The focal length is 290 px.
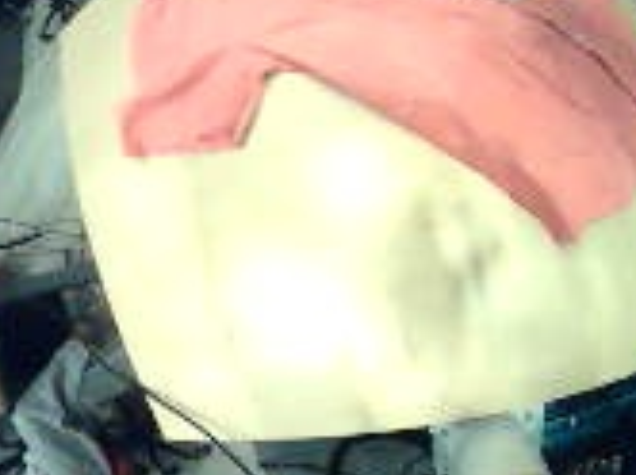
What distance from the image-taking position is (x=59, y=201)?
4.569 ft

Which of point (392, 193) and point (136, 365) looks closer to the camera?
point (392, 193)

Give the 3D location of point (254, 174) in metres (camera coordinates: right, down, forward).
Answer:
(-0.058, -0.062, 0.276)

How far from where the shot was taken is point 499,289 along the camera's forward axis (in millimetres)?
229

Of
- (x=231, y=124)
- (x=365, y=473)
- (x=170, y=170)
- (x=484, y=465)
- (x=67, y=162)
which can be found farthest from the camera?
(x=67, y=162)

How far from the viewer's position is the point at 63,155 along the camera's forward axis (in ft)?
4.56

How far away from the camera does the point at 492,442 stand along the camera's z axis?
0.636 ft

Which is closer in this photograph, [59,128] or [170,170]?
[170,170]

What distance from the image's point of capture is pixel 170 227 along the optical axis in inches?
11.77

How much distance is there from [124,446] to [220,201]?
3.727 ft

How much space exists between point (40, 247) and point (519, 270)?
236.3cm

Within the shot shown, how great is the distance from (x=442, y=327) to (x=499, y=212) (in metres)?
0.11

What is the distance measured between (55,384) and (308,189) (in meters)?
0.96

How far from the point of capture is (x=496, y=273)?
0.23 m

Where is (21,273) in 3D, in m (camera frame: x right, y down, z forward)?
(-2.286, 0.086, 1.536)

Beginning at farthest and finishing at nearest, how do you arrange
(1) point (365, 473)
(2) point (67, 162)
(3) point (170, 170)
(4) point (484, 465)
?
(2) point (67, 162) → (1) point (365, 473) → (3) point (170, 170) → (4) point (484, 465)

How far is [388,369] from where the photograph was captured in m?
0.24

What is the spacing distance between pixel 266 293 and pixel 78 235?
1671 mm

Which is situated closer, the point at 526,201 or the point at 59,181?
the point at 526,201

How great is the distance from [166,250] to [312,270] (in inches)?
6.67

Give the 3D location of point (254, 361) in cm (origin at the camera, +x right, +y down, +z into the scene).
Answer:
(-6.5, 12.9, 27.5)

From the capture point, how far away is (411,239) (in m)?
0.25

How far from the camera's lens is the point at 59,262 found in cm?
139.3
